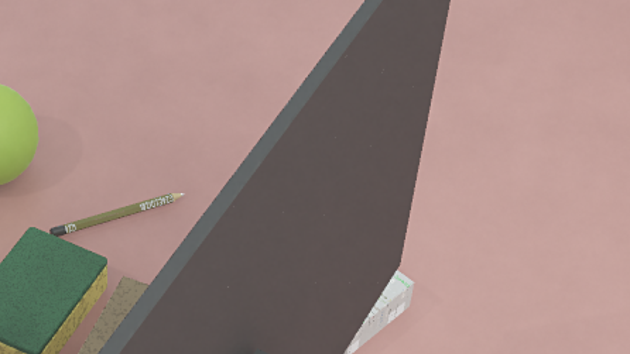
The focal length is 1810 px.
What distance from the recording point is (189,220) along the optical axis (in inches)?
55.70

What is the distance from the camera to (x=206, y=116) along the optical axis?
149.6 centimetres

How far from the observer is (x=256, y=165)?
2.798 feet

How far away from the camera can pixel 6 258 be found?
4.356 ft

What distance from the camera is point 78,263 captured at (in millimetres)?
1331

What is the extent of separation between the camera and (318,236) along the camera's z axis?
1.014m

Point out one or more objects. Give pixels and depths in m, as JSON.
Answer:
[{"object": "pencil", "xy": [115, 215], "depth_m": 1.403}]
